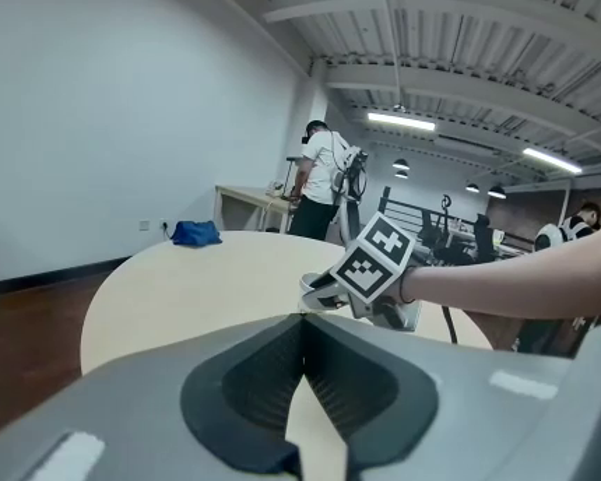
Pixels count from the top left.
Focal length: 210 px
<question>Which one is less deep in the scene, the spot at pixel (358,41) or the spot at pixel (426,157)?</question>
<answer>The spot at pixel (358,41) is closer to the camera.</answer>
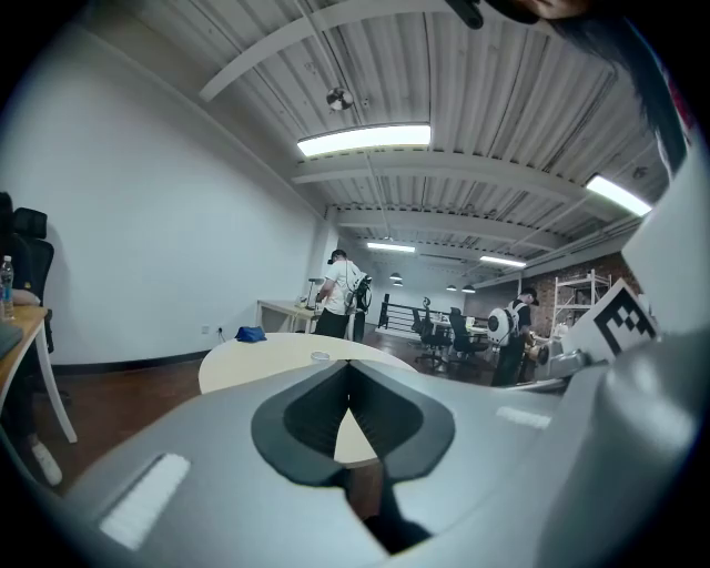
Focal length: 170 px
<question>Which one is less deep in the scene, the spot at pixel (221,350) or the spot at pixel (405,330)?</question>
<answer>The spot at pixel (221,350) is closer to the camera.</answer>
